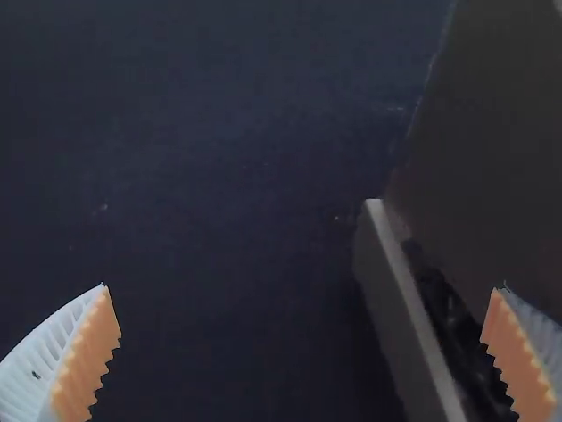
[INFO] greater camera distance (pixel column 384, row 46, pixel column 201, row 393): Pixel column 384, row 46
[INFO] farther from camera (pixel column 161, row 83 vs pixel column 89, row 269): Pixel column 161, row 83
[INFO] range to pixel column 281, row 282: 25.7 centimetres
